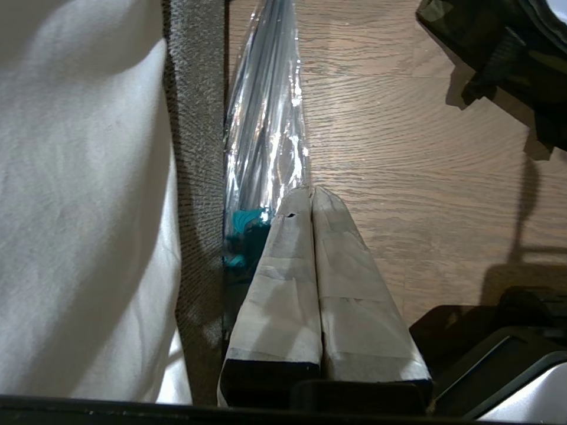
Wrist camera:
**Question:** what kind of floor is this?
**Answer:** It's a light brown wood or wood-look floor.

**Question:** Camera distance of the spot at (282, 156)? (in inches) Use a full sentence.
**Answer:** The distance between the lens and the spot at (282, 156) is 19.7 inches.

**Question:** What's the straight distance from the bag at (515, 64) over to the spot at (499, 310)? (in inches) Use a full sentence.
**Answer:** Taking depth into account, the bag at (515, 64) and the spot at (499, 310) are 13.1 inches apart.

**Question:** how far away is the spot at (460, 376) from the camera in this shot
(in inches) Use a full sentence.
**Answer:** The z-distance from the camera to the spot at (460, 376) is 15.1 inches.

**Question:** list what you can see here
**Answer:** white fabric, grey textured upholstery, clear plastic wrap, gripper fingers, dark patterned item, black and silver object

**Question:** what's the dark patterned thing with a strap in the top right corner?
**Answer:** Looks like a camouflage bag

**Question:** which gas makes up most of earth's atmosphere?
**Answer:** Nitrogen

